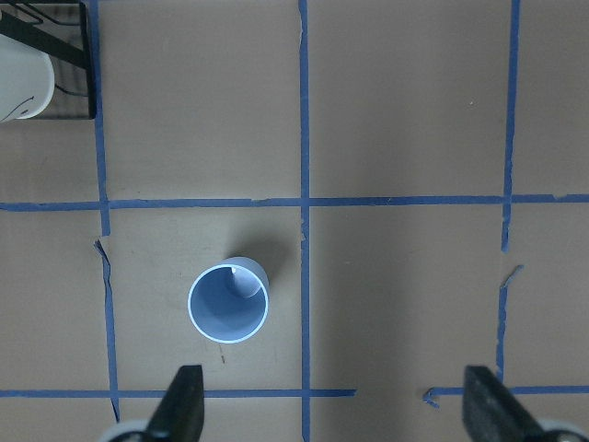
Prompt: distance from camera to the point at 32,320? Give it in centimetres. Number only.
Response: 52.7

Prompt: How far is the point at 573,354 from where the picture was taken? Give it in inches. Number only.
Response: 20.7

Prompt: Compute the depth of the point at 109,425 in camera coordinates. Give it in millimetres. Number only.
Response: 541

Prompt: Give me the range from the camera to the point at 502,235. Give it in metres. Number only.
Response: 0.512

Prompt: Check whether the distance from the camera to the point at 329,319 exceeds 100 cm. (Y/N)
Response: N

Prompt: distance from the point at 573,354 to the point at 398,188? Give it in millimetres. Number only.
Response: 303

